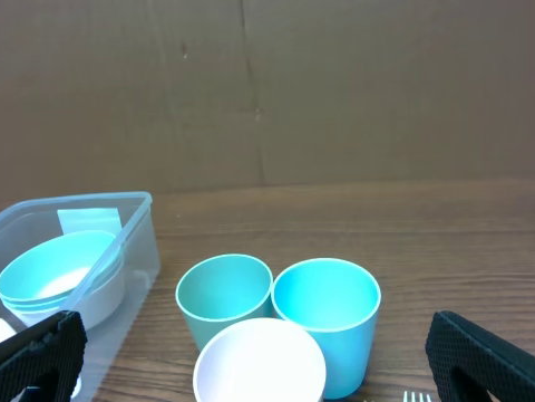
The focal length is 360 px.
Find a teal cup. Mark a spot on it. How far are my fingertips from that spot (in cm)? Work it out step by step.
Where the fingertips would meet: at (250, 332), depth ≈ 9.5 cm
Teal cup: at (327, 296), depth ≈ 29.6 cm
Forward = object depth − fingertip depth = 29.6 − 9.5 = 20.1 cm
Right of the fingertips ≈ 6.3 cm
Down from the fingertips ≈ 4.4 cm
Distance = √(forward² + right² + down²) = √(20.1² + 6.3² + 4.4²) = 21.5 cm
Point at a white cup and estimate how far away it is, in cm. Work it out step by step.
Position in the image: (260, 361)
Edges: (197, 360), (323, 360)
Span in the image = 323 − 197 = 126 px
True span ≈ 7.4 cm
Depth = focal length × true span / span in the image = 360 × 7.4 / 126 = 21.1 cm
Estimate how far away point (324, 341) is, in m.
0.229
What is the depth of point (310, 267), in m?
0.290
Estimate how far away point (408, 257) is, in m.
0.414
